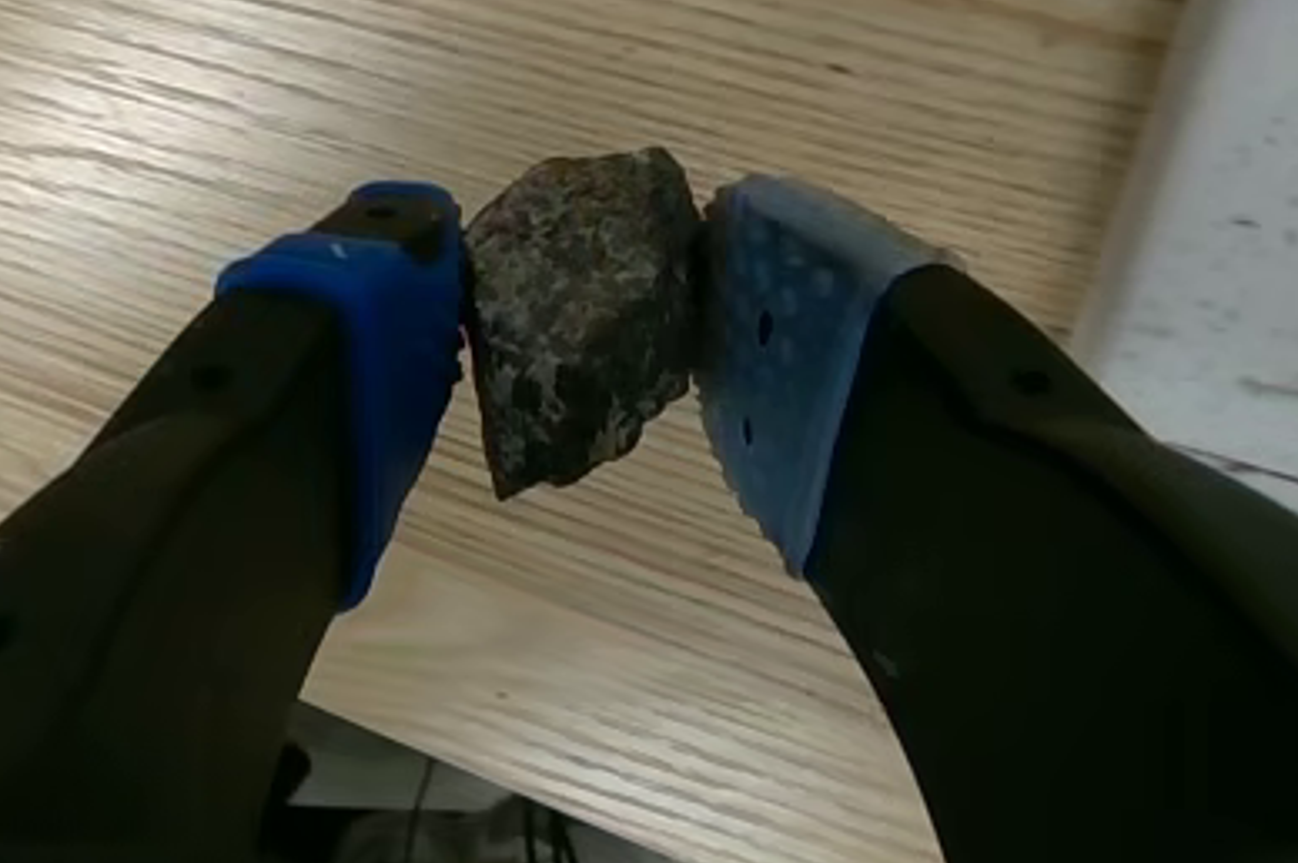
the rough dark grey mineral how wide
approximately 1.0 in
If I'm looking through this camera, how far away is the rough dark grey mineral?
approximately 5.0 in
